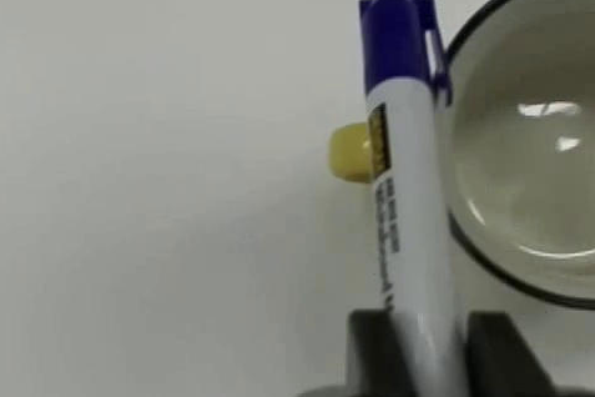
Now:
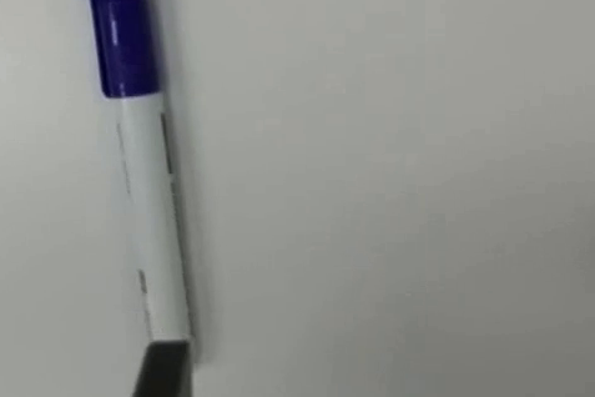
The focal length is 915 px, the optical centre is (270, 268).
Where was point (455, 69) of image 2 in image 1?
out of view
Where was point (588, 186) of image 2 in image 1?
out of view
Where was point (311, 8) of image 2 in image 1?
out of view
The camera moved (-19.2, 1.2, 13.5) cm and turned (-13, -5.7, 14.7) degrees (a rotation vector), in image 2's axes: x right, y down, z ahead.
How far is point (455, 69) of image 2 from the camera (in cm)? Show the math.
Same point in image 1: out of view, so can't triangulate
Depth ≈ 26.4 cm
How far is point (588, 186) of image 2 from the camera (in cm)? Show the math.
Same point in image 1: out of view, so can't triangulate
Depth ≈ 26.5 cm
